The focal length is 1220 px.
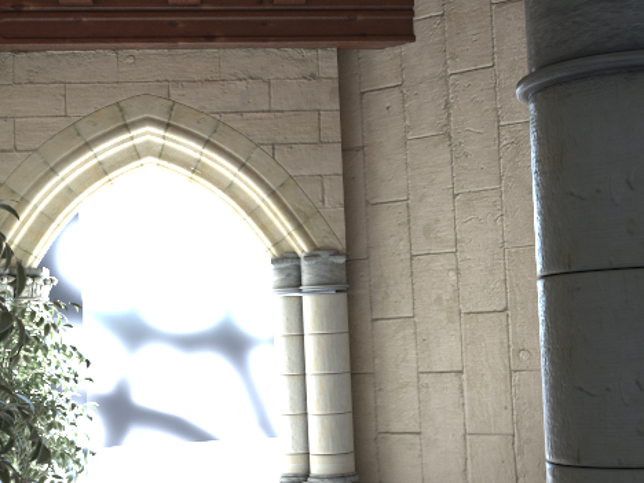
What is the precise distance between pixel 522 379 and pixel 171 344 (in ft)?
10.2

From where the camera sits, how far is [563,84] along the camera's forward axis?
57.3 inches

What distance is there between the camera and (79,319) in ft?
28.7

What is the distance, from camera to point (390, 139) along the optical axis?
7.18m

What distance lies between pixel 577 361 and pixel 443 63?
18.6 ft

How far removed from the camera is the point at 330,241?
7078 mm

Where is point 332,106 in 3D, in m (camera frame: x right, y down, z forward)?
(0.06, -0.78, 7.15)

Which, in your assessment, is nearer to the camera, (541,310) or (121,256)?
(541,310)

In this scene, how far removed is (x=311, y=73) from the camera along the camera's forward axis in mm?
7154

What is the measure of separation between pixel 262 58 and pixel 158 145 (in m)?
0.78

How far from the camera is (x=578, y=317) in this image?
143 cm

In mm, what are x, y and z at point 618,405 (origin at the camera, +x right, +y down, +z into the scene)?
(344, 190, 1389)

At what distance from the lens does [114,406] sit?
871cm

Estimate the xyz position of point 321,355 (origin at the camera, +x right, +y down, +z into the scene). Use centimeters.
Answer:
(0, 66, 699)

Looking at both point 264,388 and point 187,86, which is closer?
point 187,86

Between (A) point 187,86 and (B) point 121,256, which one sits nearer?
(A) point 187,86

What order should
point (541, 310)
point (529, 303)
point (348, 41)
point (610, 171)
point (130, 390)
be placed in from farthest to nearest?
point (130, 390)
point (348, 41)
point (529, 303)
point (541, 310)
point (610, 171)

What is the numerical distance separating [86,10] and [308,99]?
132 centimetres

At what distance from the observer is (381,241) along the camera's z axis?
283 inches

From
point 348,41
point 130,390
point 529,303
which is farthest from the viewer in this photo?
point 130,390

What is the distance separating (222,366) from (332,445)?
2.04m

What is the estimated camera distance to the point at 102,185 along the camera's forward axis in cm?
718

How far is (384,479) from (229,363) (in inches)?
81.3
